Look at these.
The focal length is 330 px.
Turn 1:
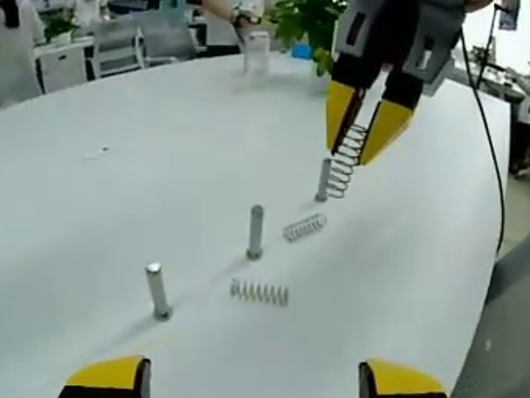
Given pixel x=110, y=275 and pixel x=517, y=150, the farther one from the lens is pixel x=517, y=150.
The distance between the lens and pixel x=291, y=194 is 17.3 in.
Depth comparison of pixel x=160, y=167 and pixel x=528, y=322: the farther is pixel x=160, y=167.
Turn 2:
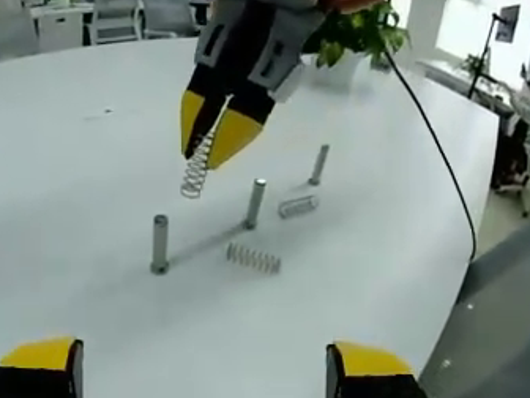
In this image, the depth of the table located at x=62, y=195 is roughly 12.9 in.
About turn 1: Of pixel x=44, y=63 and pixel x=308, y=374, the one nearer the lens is pixel x=308, y=374.
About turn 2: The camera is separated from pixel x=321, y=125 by 25.7 in.
